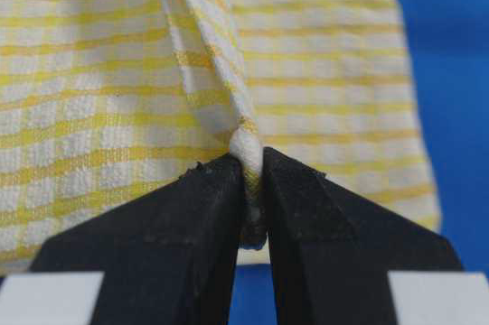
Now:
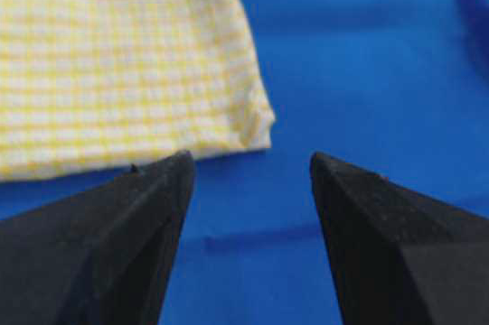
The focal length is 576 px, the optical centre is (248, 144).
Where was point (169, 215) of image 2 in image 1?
on the gripper
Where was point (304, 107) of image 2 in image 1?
[466, 185]
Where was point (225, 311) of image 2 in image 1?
out of view
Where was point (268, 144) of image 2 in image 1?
hidden
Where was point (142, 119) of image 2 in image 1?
hidden
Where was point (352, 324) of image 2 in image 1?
on the gripper
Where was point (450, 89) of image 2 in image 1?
out of view
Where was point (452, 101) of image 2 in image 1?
out of view
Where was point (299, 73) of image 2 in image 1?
[462, 125]
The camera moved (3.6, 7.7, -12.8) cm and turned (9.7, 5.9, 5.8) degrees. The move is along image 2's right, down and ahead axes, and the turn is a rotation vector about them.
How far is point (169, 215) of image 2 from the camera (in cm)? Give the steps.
Same point in image 1: it moves with the camera, so can't triangulate
Estimated depth ~ 14.0 cm
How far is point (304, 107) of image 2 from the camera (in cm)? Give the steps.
Same point in image 1: (466, 185)
Lens distortion: small
With the camera's turn undone = (466, 185) rotated by (-9.7, -5.9, -5.8) degrees = (413, 263)
Disparity in y = 263 - 107 = 156 px
Pixels from centre = 263 - 144 = 119 px
Depth = (focal length * move down - pixels from centre * move ahead) / disparity = (576 * 7.7 - 119 * (-12.8)) / 156 = (4435.2 - (-1523.2)) / 156 = 5958.4 / 156 = 38.2 cm
